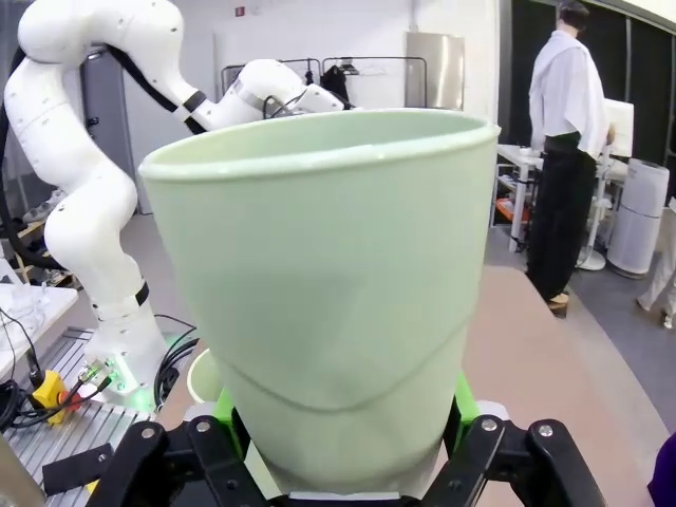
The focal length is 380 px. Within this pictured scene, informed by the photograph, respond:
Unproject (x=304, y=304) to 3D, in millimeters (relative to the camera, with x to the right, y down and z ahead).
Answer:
(-6, 7, 65)

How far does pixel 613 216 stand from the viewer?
8.432ft

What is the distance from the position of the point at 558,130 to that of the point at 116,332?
2041mm

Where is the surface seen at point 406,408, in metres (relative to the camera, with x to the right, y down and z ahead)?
(0.015, 0.034, 0.085)

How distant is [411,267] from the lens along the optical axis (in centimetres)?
6.5

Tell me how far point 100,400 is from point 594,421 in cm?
81.7

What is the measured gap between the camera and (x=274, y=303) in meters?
0.065

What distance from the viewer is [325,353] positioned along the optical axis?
0.071 meters

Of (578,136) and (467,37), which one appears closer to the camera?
(578,136)

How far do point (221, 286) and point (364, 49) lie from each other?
12.731ft

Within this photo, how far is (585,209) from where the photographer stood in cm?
176.6

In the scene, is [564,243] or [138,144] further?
[138,144]

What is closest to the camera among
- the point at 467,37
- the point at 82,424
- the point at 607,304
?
the point at 82,424

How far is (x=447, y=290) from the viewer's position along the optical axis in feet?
0.237

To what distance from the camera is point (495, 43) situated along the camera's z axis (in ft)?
10.602

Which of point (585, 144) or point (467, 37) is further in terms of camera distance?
point (467, 37)

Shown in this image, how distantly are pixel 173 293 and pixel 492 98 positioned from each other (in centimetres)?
341.7

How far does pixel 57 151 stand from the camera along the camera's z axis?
0.457 meters

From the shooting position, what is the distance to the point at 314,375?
75mm

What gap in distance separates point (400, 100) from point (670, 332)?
3.051 metres

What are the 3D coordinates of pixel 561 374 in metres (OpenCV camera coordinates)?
(0.309, 0.156, 0.468)

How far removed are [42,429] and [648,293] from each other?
9.535 ft

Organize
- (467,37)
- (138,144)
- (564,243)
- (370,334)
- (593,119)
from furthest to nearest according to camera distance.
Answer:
1. (138,144)
2. (467,37)
3. (564,243)
4. (593,119)
5. (370,334)
